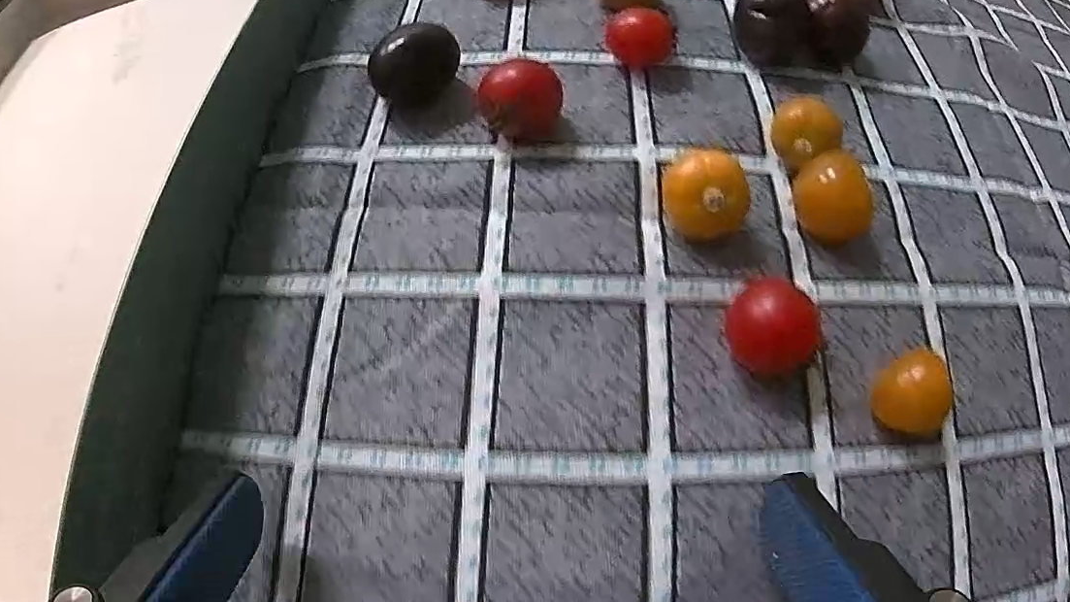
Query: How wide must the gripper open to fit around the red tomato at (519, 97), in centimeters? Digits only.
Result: 2.4
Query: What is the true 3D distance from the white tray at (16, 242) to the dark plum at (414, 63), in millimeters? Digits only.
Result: 158
